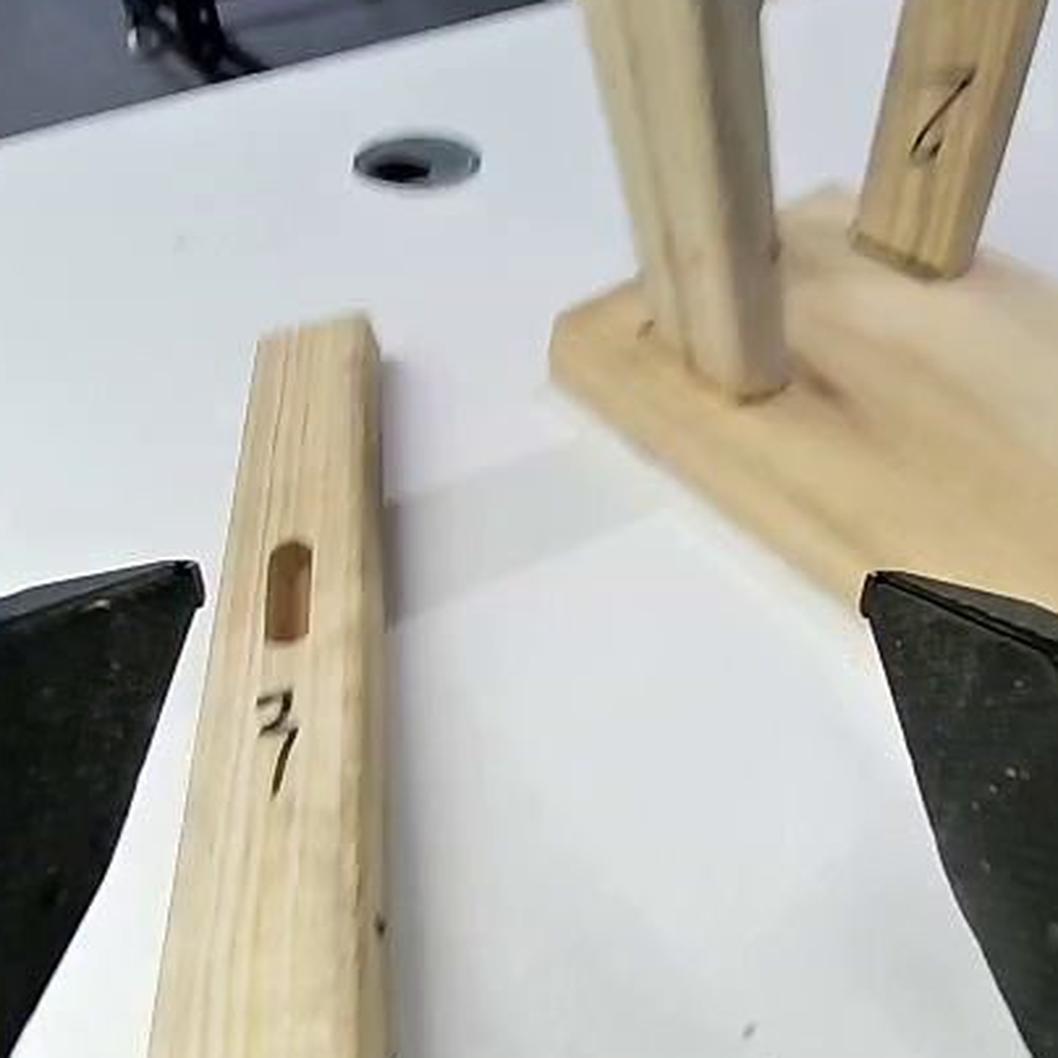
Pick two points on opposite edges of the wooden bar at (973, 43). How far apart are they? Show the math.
Real size ≈ 3.8 cm
Edges: (901, 21), (1028, 61)
Apparent size = √((1028 − 901)² + (61 − 21)²) = 133 px
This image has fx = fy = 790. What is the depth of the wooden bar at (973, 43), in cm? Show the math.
Depth = focal length × real size ÷ apparent size = 790 × 3.8 ÷ 133 = 22.6 cm
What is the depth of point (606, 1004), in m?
0.15
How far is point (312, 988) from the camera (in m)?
0.13
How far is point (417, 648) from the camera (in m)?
0.20
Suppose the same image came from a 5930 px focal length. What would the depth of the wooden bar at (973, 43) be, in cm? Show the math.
Depth = focal length × real size ÷ apparent size = 5930 × 3.8 ÷ 133 = 169.4 cm
